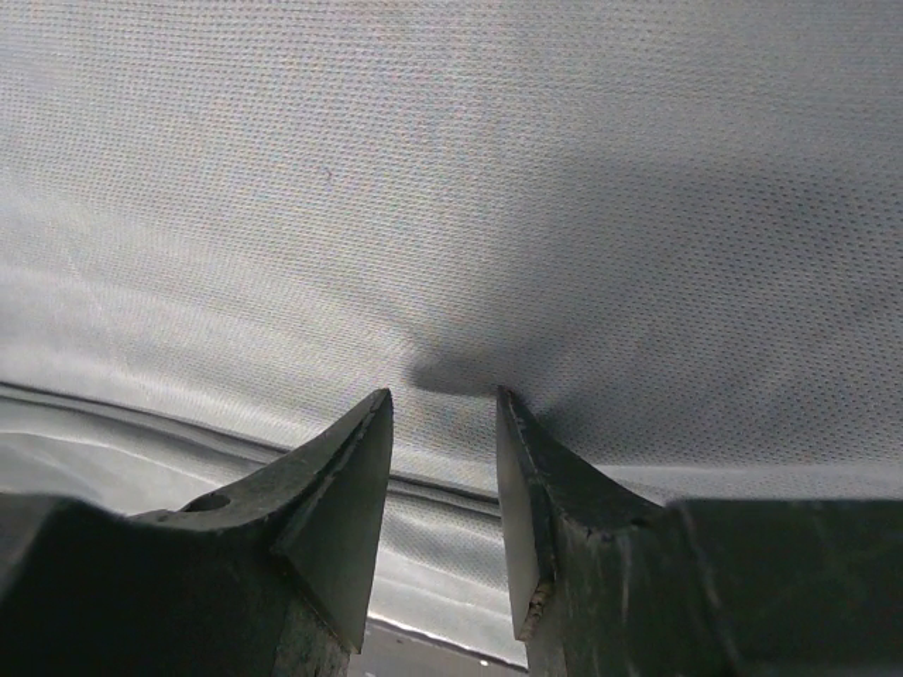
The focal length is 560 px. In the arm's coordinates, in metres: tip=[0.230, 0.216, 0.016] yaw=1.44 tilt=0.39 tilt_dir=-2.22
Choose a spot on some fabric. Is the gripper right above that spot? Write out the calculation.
Fabric: at (615, 210)
Going straight down, the gripper lands at: (453, 385)
Gap right in the image ≈ 0.035 m
Gap up in the image ≈ 0.058 m
Image right, in the arm's axes = (cos(yaw), sin(yaw)) = (cos(1.44), sin(1.44)) = (0.130, 0.991)
Image up, in the arm's axes = (-sin(yaw), cos(yaw)) = (-0.991, 0.130)
Move = gap right × image right + gap up × image up = 0.035 × (0.130, 0.991) + 0.058 × (-0.991, 0.130) = (-0.053, 0.042) m
New position = tip + move = (0.230, 0.216) + (-0.053, 0.042) = (0.177, 0.258) m
Distance to move = √((-0.053)² + 0.042²) = 0.068 m
Lined up (within 0.02 m)? 0.068 ≥ 0.02, so no
